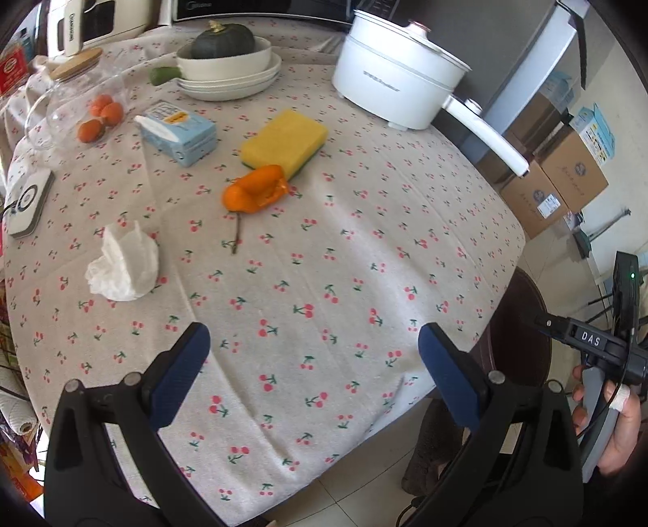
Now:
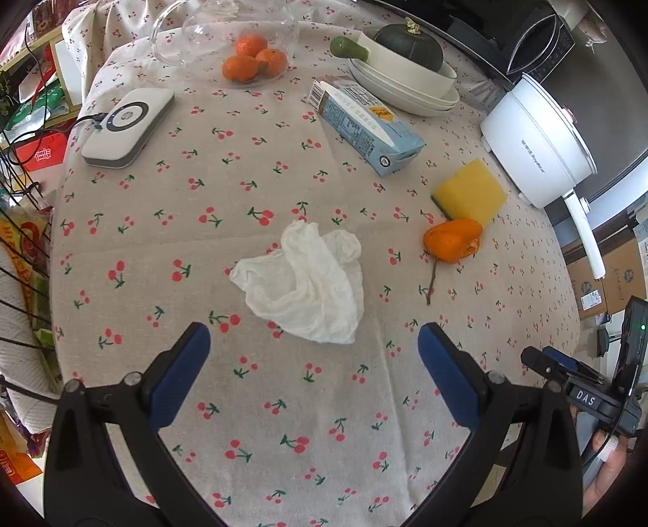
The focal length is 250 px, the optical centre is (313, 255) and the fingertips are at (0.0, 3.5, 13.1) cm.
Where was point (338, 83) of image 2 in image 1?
[147, 111]
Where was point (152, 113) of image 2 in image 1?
[39, 191]
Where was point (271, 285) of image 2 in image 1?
[102, 272]
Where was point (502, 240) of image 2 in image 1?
[344, 171]
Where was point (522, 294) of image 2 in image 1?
[385, 214]
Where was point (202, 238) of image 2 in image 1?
[72, 259]
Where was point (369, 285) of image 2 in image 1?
[170, 254]
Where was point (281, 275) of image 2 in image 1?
[105, 265]
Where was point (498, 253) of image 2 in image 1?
[334, 185]
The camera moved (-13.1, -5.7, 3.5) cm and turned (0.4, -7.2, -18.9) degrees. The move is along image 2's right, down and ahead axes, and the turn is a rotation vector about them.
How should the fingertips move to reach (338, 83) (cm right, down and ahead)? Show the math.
In image 1: (147, 111)
Lens distortion: too large to triangulate
Depth ≈ 20.3 cm
Right of the camera ≈ 2.5 cm
Down from the camera ≈ -16.9 cm
Offset = (right, down, depth) - fingertips = (2.5, -16.9, 20.3) - (0.0, 3.5, 13.1) = (2.5, -20.4, 7.2) cm
Is that point where the fingertips would close? no
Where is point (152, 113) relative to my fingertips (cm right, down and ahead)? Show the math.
In image 1: (39, 191)
Lens distortion: too large to triangulate
Depth ≈ 15.4 cm
Right of the camera ≈ -13.8 cm
Down from the camera ≈ -12.1 cm
Offset = (right, down, depth) - fingertips = (-13.8, -12.1, 15.4) - (0.0, 3.5, 13.1) = (-13.8, -15.6, 2.3) cm
Is that point where the fingertips would close? no
